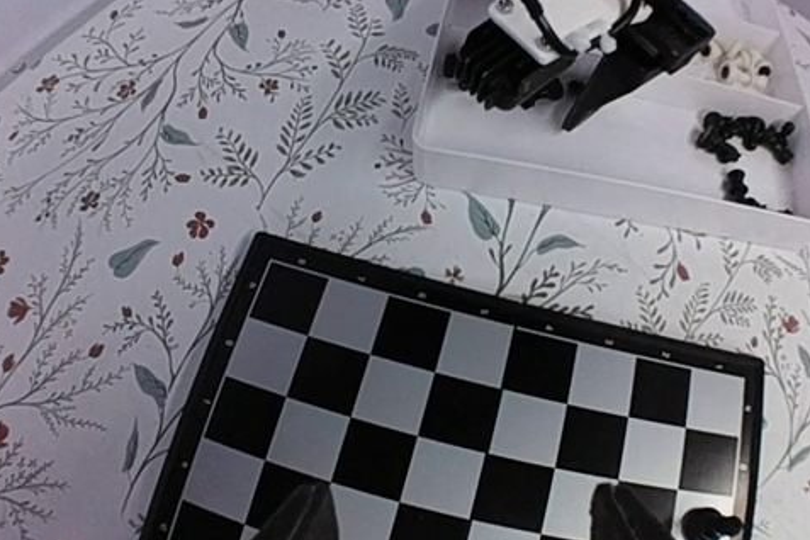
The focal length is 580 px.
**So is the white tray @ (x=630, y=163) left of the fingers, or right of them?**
right

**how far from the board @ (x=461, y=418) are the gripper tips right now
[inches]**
approx. 6.5in

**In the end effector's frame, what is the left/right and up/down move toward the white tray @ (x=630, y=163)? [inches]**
4.1in to the right / 1.3in down

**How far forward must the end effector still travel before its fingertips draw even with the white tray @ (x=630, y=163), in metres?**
approx. 0.273m

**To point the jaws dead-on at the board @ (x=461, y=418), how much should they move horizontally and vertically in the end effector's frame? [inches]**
0.1in to the left / 4.1in down

